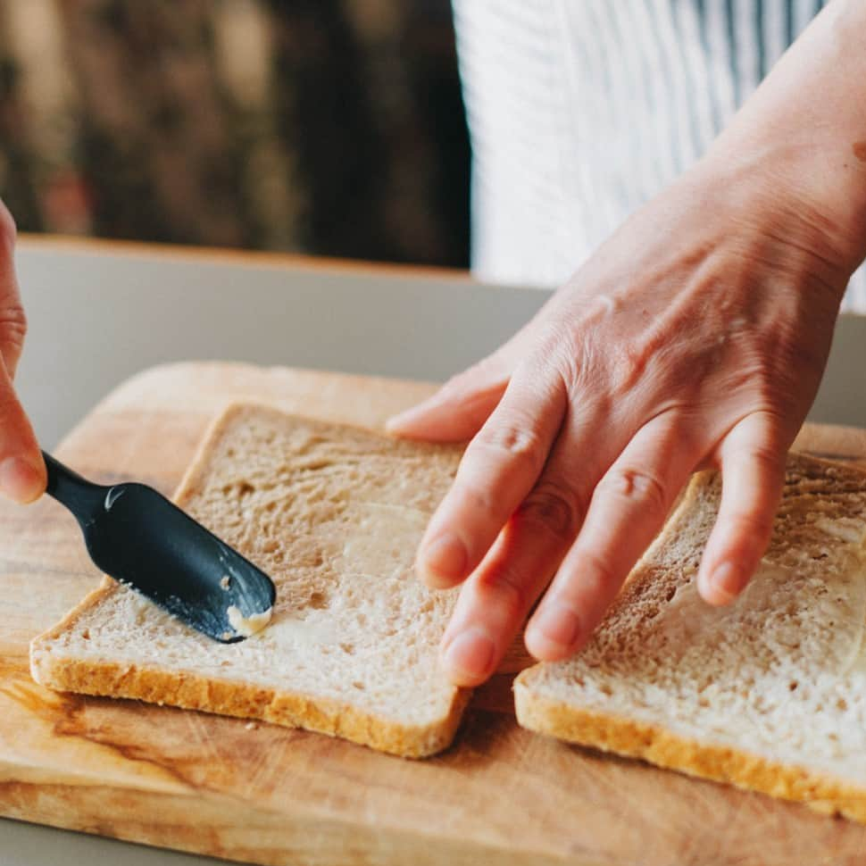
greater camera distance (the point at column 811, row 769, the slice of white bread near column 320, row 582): the slice of white bread near column 320, row 582
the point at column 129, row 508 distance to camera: 447 mm
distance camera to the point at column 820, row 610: 426 mm
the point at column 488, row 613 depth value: 410 mm
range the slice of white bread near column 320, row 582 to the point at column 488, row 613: 63 mm
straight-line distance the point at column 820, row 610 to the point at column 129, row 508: 173 mm
